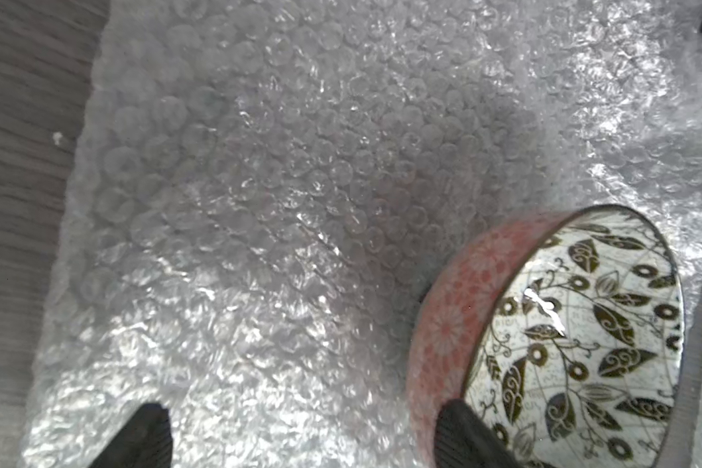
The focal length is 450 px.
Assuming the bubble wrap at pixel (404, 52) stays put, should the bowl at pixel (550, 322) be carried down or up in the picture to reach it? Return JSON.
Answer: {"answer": "up"}
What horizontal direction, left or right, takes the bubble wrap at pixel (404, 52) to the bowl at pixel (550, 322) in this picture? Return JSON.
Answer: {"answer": "right"}
